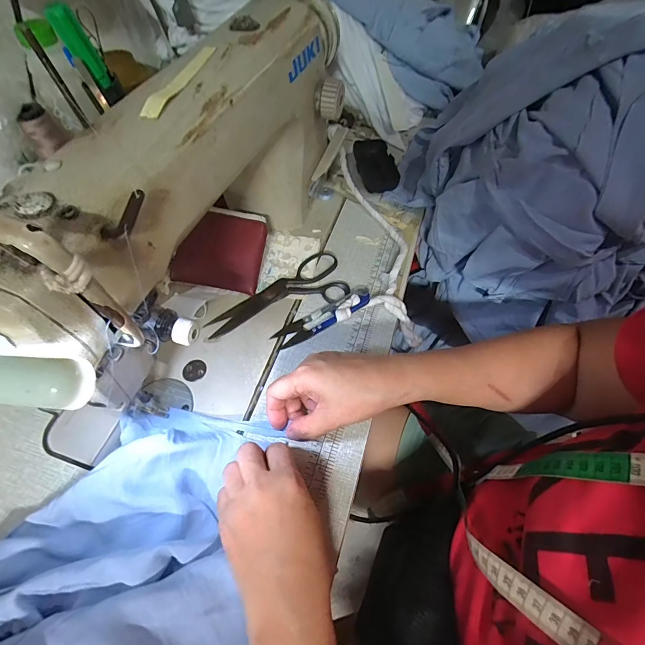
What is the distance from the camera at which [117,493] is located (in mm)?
279

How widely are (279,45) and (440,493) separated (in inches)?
19.12

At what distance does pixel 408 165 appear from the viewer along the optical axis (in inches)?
22.25

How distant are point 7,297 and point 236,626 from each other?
24.7cm

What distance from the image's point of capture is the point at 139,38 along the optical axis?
0.632 meters

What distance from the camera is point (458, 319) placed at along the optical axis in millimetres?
507

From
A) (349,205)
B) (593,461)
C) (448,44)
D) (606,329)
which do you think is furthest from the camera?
(448,44)

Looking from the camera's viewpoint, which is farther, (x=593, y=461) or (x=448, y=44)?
(x=448, y=44)

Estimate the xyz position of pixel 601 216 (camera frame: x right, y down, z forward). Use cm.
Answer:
(27.2, -10.3, 35.4)

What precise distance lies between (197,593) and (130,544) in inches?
2.96

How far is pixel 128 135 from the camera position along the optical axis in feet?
0.762

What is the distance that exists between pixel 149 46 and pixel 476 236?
0.680 meters

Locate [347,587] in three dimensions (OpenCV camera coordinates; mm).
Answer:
(58, 628, 861)

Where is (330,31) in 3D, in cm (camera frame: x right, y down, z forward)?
(0.9, -35.3, 43.5)

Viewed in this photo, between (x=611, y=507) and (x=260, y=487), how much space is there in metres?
0.218

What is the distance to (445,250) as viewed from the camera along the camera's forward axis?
0.458m

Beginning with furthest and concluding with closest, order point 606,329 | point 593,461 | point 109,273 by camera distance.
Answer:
point 606,329 > point 593,461 > point 109,273

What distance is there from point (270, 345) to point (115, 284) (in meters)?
0.199

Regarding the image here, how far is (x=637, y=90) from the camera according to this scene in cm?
35.2

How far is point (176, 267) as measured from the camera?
43.0 cm

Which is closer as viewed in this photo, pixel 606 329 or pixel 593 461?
pixel 593 461

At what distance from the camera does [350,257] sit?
46.2 centimetres

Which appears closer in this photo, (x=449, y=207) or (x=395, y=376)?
(x=395, y=376)
